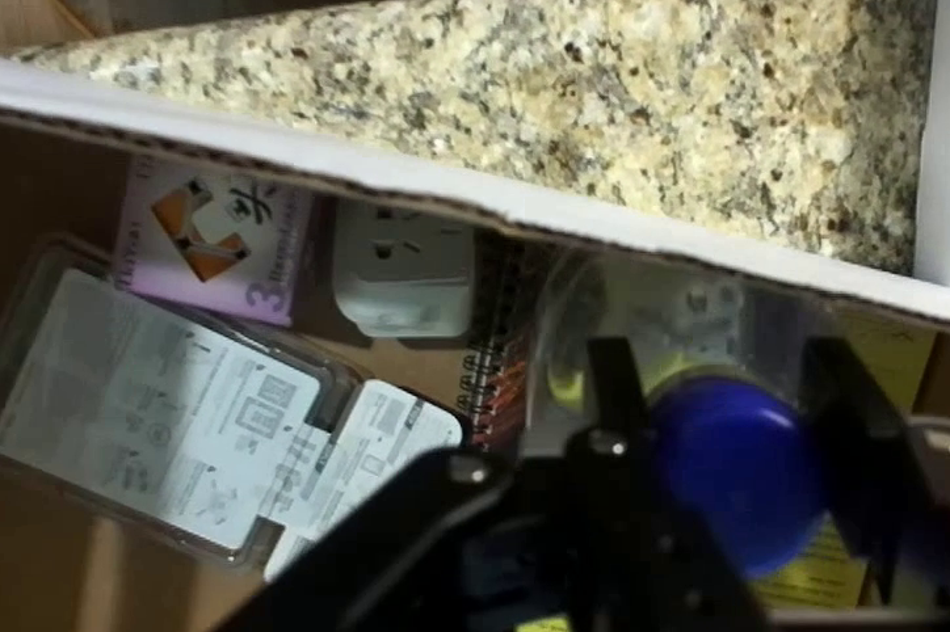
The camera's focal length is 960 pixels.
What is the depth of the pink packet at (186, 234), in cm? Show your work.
Real size: about 6.0 cm
Endpoints: (119, 220), (301, 259)
Size in the image = sqrt((301 - 119)^2 + (259 - 220)^2) = 186 px
Distance = focal length * real size / size in the image = 960 * 6.0 / 186 = 31.0 cm
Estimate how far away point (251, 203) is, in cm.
32.3
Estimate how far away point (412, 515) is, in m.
0.11
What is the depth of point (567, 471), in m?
0.12
